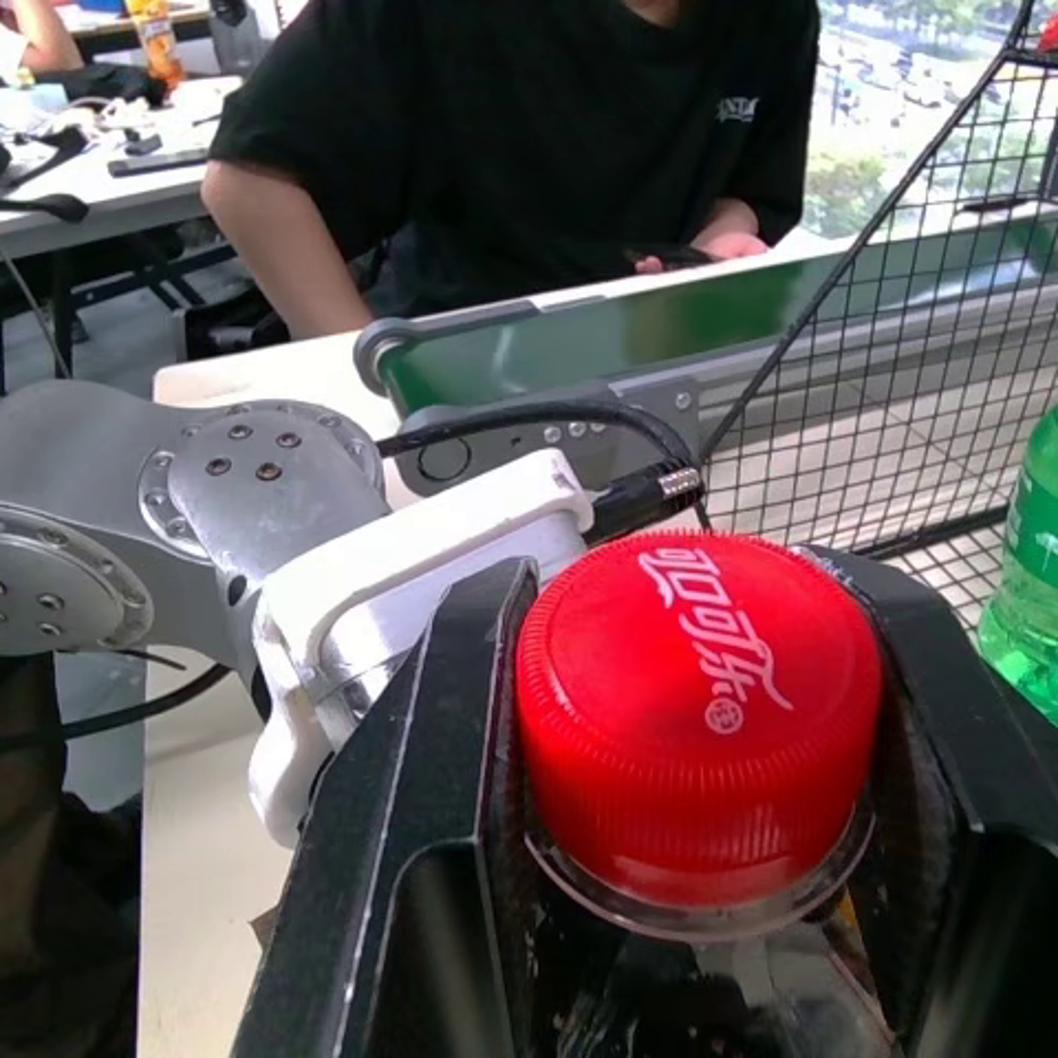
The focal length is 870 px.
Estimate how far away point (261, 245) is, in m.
0.79
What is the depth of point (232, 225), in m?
0.79
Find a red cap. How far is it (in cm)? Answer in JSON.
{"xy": [699, 673], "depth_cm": 6.7}
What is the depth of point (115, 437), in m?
0.22
